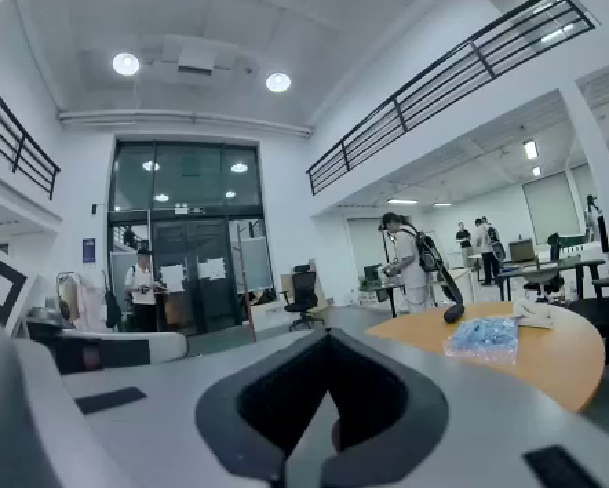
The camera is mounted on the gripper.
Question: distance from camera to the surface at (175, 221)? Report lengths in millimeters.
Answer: 4184 mm

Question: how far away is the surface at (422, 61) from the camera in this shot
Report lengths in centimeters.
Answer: 226.4 cm

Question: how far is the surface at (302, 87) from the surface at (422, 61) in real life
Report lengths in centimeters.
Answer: 266.6 cm

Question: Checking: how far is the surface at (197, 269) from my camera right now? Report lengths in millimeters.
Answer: 4299 mm

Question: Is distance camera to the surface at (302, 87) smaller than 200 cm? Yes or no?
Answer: no

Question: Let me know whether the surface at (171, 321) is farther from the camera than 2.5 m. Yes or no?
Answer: yes

